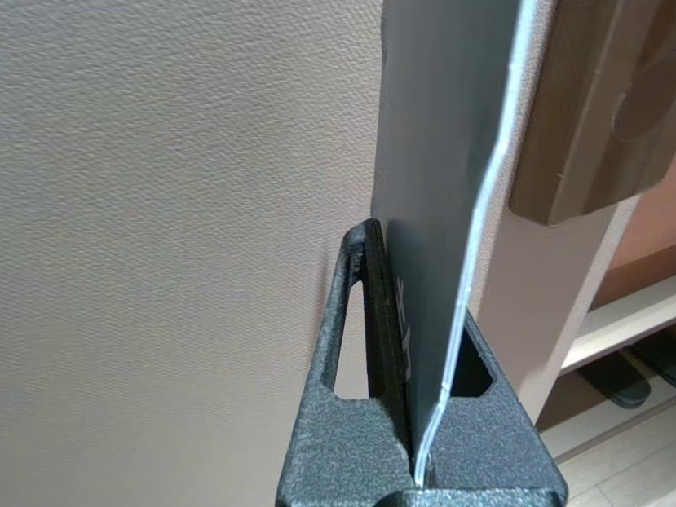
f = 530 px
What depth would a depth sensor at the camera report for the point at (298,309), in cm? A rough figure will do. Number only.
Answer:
21
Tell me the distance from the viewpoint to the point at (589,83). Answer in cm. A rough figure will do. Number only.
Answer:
18
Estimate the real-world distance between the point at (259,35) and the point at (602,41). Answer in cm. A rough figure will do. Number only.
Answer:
11
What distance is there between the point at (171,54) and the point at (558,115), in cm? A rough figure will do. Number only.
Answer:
14
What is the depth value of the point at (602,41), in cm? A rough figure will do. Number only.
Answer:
17
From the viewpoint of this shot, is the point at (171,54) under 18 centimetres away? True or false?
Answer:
true
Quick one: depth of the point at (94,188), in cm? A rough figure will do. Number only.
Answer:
14
